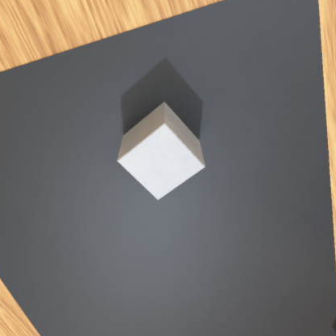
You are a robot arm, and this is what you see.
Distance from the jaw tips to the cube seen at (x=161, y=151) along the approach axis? About 8.6 centimeters
